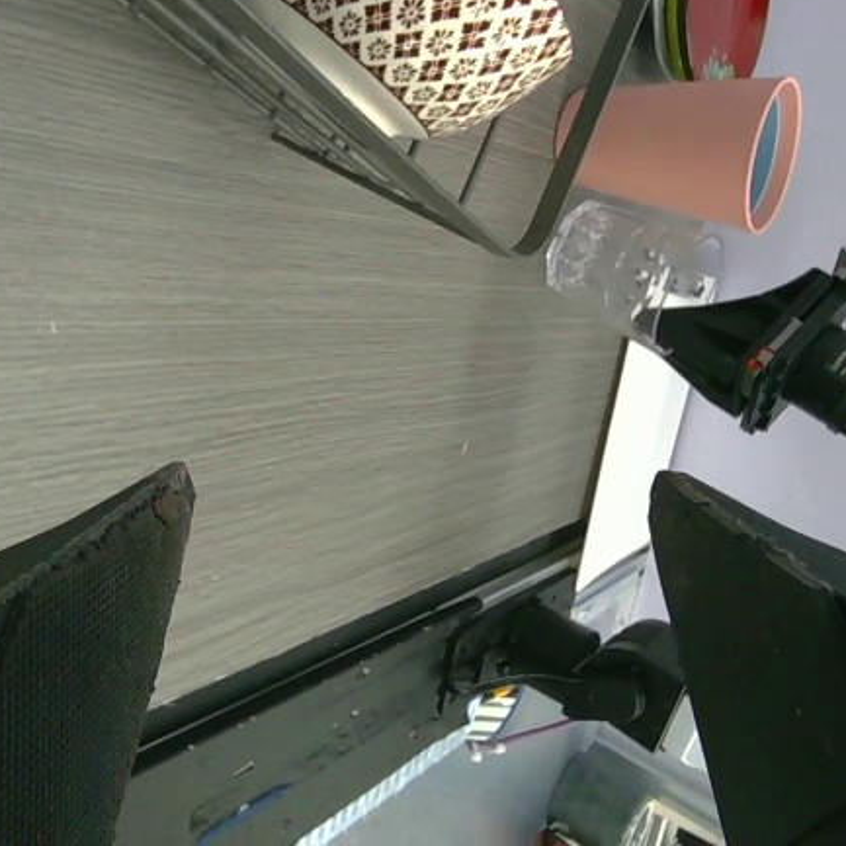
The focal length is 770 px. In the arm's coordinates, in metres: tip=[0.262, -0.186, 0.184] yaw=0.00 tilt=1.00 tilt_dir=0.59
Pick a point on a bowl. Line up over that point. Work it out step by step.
Bowl: at (419, 10)
Spot straight below the gripper: (6, 315)
Offset right in the image ≈ 0.068 m
Offset up in the image ≈ 0.088 m
Image right, in the arm's axes = (cos(yaw), sin(yaw)) = (cos(0.00), sin(0.00)) = (1.000, 0.000)
Image up, in the arm's axes = (-sin(yaw), cos(yaw)) = (0.000, 1.000)
Move = offset right × image right + offset up × image up = 0.068 × (1.000, 0.000) + 0.088 × (0.000, 1.000) = (0.068, 0.088) m
New position = tip + move = (0.262, -0.186) + (0.068, 0.088) = (0.330, -0.098) m
Length of the move = √(0.068² + 0.088²) = 0.111 m
Lined up before moving (within 0.02 m)? 0.111 ≥ 0.02, so no
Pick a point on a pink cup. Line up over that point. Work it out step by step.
Pink cup: at (702, 151)
Spot straight below the gripper: (6, 315)
Offset right in the image ≈ 0.326 m
Offset up in the image ≈ 0.034 m
Image right, in the arm's axes = (cos(yaw), sin(yaw)) = (cos(0.00), sin(0.00)) = (1.000, 0.000)
Image up, in the arm's axes = (-sin(yaw), cos(yaw)) = (0.000, 1.000)
Move = offset right × image right + offset up × image up = 0.326 × (1.000, 0.000) + 0.034 × (0.000, 1.000) = (0.326, 0.034) m
New position = tip + move = (0.262, -0.186) + (0.326, 0.034) = (0.588, -0.152) m
Length of the move = √(0.326² + 0.034²) = 0.328 m
Lined up before moving (within 0.02 m)? 0.328 ≥ 0.02, so no
